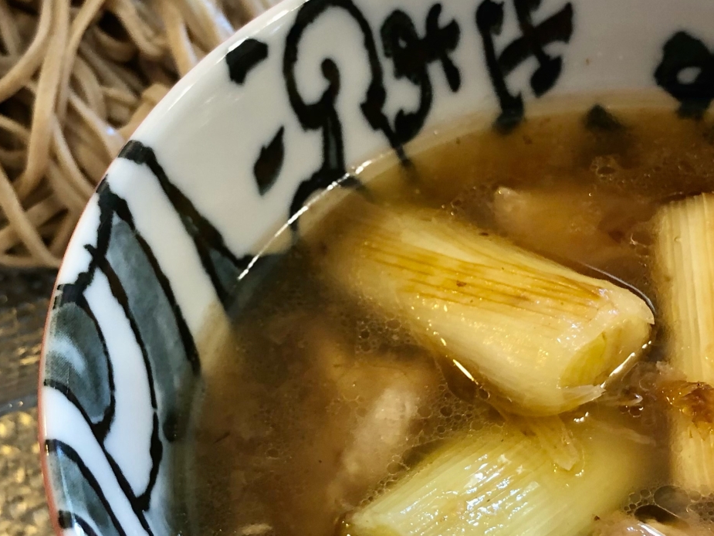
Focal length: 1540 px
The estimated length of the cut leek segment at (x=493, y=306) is 1.4 inches.
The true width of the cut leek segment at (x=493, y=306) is 0.6 inches.
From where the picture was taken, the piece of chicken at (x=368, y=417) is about 6.8 inches away.
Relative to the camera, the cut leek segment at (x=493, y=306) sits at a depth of 6.9 inches.
